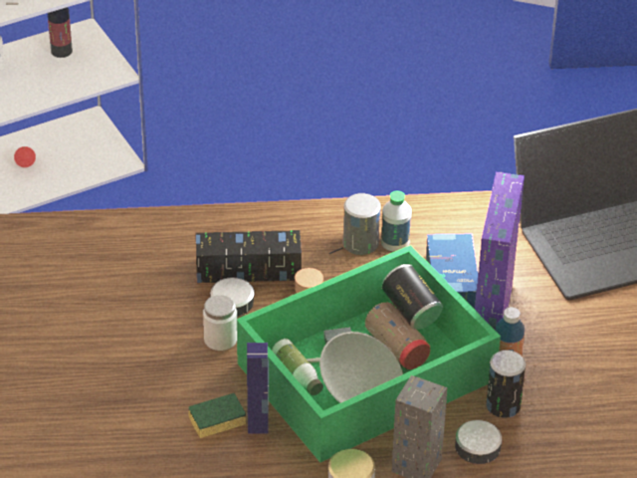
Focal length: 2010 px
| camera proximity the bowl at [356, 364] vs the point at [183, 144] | the bowl at [356, 364] |
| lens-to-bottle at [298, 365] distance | 3.82 metres |
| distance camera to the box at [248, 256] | 4.01 metres |
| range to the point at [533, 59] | 6.09 metres |
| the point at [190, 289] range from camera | 4.04 metres |
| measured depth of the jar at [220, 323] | 3.85 metres |
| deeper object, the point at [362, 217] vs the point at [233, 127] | the point at [233, 127] |
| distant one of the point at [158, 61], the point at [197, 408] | the point at [158, 61] |
